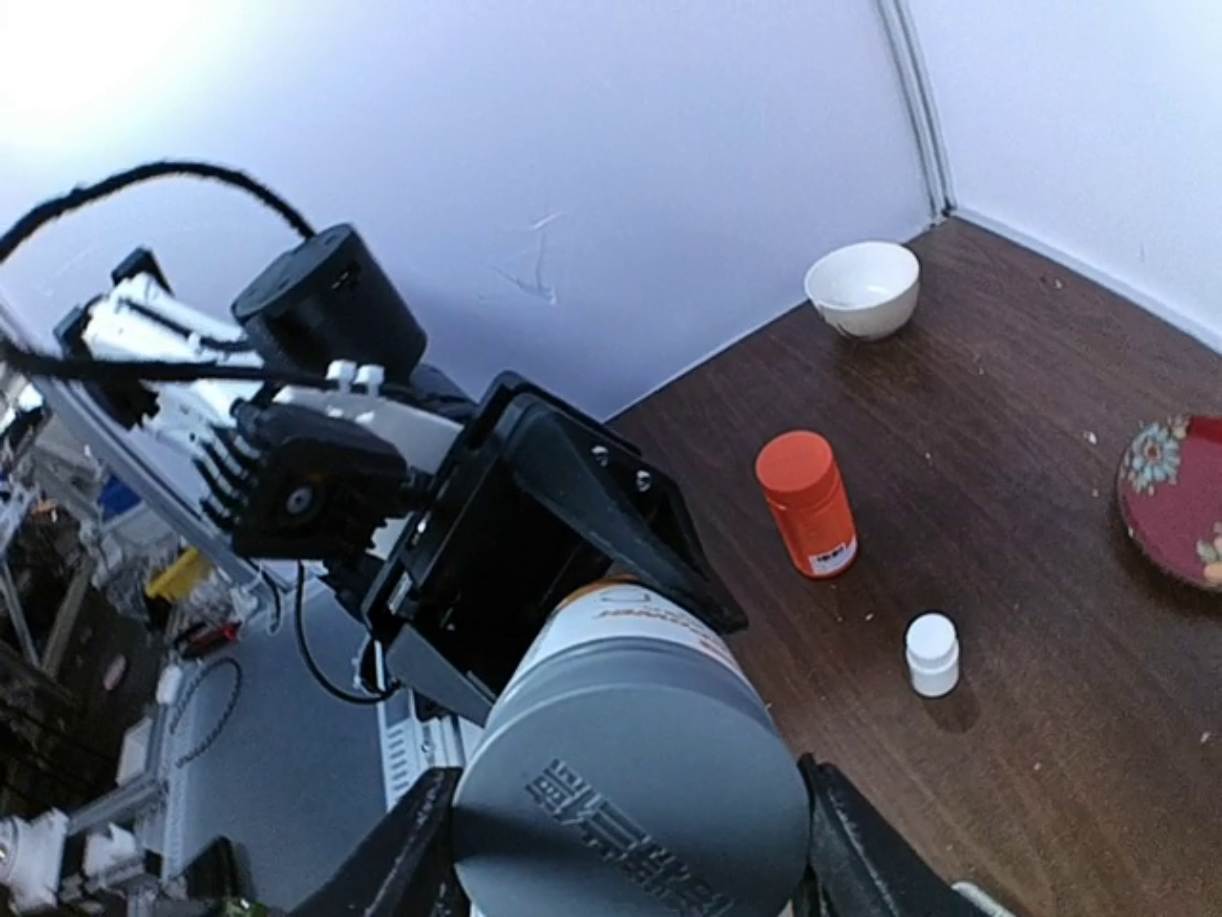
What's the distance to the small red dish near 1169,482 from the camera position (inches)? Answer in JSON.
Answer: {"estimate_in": 14.1}
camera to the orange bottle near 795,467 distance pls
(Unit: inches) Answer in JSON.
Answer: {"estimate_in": 16.1}
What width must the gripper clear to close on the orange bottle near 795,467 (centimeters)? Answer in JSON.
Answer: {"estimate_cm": 5.0}
